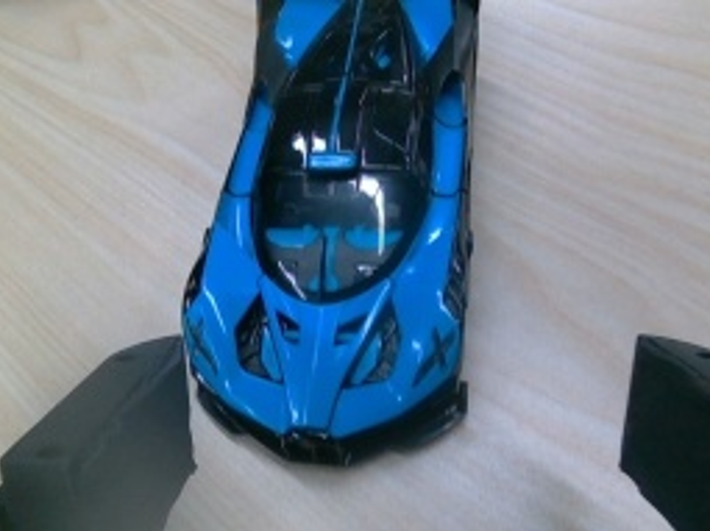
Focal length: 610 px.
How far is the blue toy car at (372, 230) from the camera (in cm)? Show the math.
Actual span ≈ 6.4 cm
Endpoints: (211, 227), (468, 233)
Span in the image = √((468 − 211)² + (233 − 227)²) = 257 px
Depth = focal length × actual span / span in the image = 610 × 6.4 / 257 = 15.2 cm
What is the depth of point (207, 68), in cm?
22.0
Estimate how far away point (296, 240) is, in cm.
14.7
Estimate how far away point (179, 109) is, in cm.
21.1
